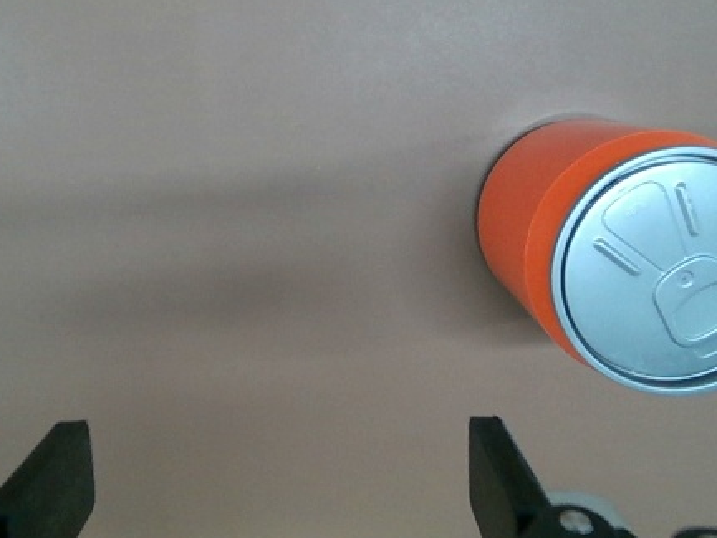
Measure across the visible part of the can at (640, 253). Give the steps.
Physical size ≈ 16.8 cm
Edges: (586, 363), (700, 135)
Size in pixels = sqrt((700 - 586)^2 + (363 - 135)^2) = 255 px
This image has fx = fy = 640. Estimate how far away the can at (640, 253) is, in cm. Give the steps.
Distance from the camera = focal length * physical size / size in pixels = 640 * 16.8 / 255 = 42.2 cm
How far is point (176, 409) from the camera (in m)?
0.663
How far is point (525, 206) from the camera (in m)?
0.483
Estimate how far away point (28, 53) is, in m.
0.614
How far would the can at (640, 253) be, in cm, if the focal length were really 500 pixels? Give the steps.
Distance from the camera = focal length * physical size / size in pixels = 500 * 16.8 / 255 = 32.9 cm
